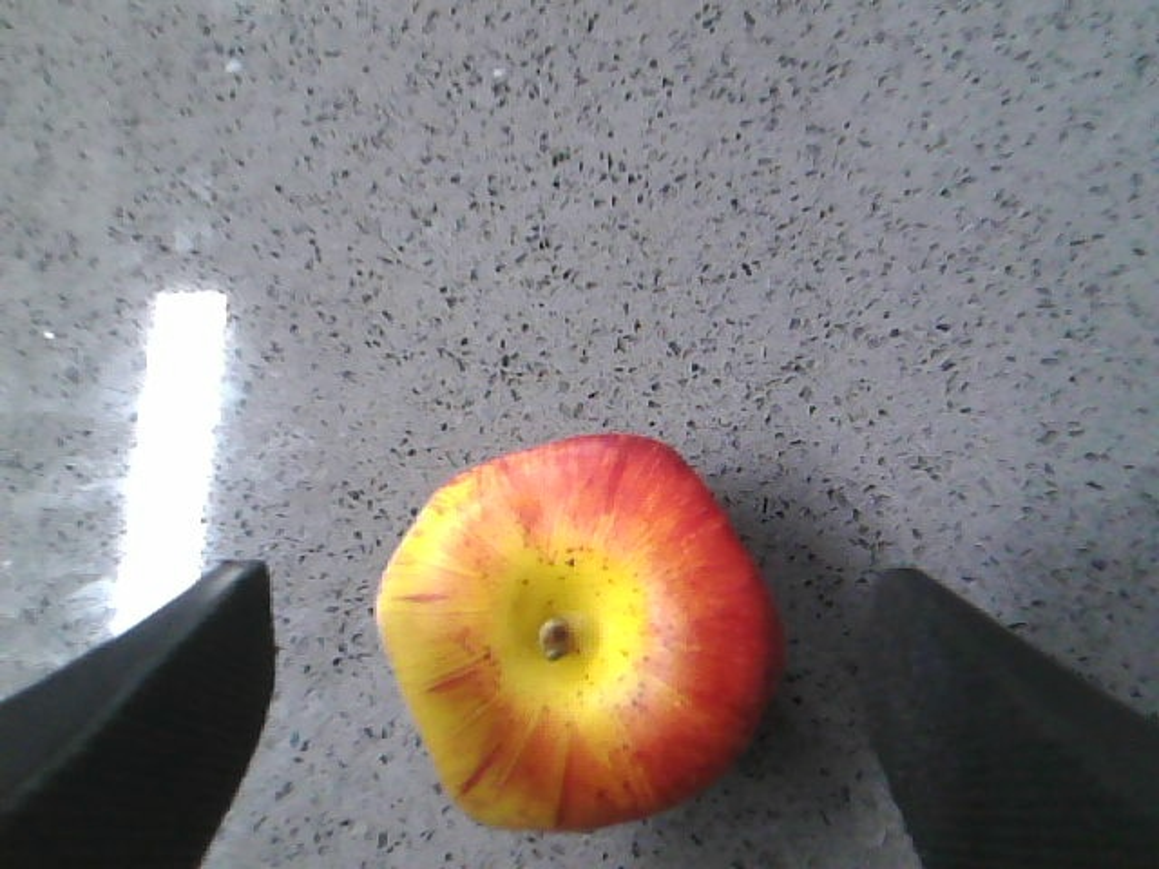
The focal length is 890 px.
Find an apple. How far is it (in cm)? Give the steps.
Location: (582, 625)
Endpoints: (503, 456), (659, 810)
Size in the image = √((659 − 503)² + (810 − 456)²) = 387 px
Real size ≈ 6.1 cm
Distance from the camera = focal length × real size ÷ size in the image = 890 × 6.1 ÷ 387 = 14.0 cm
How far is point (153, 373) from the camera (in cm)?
22.3
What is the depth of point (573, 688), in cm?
14.0
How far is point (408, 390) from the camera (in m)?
0.217
